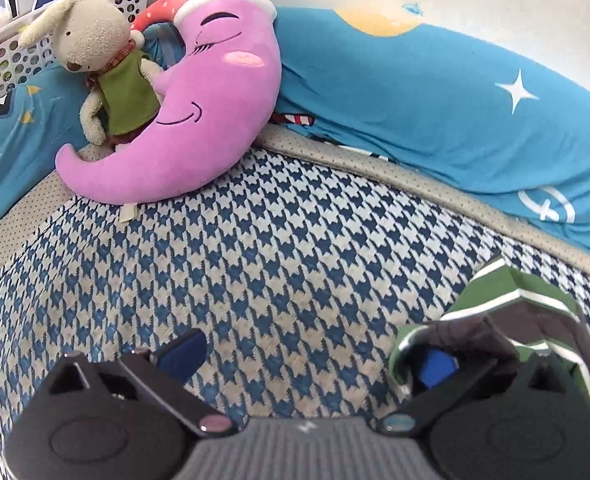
1. How long would a straight line from the pink moon pillow at [201, 110] to the checked mat at [259, 264] be in centimetres?
around 15.5 cm
2. how far away is the striped shirt at [504, 305] from the camera in this shot
Answer in centimetres.
around 18.9 cm
3. What is the true 3D distance from the striped shirt at [504, 305] to point [220, 167] in centimetres?
around 28.4 cm
4. Find the distance between point [532, 141] and the camera. Answer in centimetres.
around 24.4 cm
